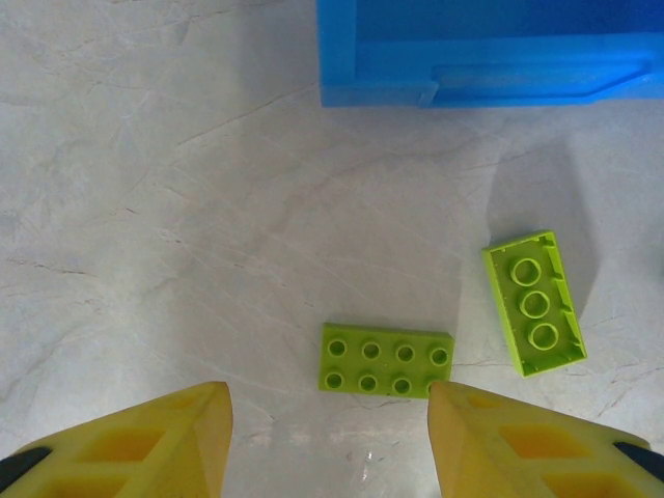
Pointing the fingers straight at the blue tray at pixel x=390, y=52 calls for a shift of 2.2cm to the right and 7.2cm up.
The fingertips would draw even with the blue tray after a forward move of 8.7cm.
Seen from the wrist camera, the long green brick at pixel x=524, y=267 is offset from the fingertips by 9.2cm to the right.
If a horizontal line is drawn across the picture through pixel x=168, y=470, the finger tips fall above it.
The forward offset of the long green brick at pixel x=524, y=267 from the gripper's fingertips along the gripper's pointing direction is 9.9cm.
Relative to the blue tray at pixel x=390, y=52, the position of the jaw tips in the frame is lower.
